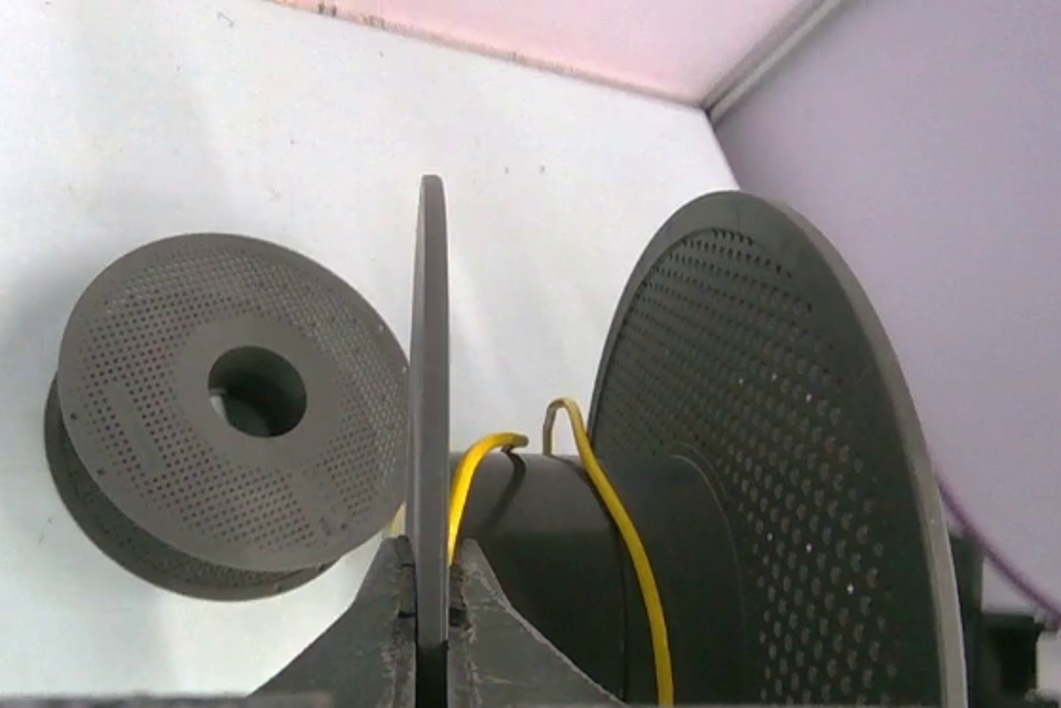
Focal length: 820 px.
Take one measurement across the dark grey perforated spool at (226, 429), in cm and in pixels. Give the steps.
True size ≈ 20.2 cm
Edge pixels: (226, 236), (226, 596)
Size in pixels = 596 - 236 = 360 px
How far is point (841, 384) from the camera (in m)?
0.121
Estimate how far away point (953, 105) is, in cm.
79.3
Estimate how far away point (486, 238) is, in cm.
67.7
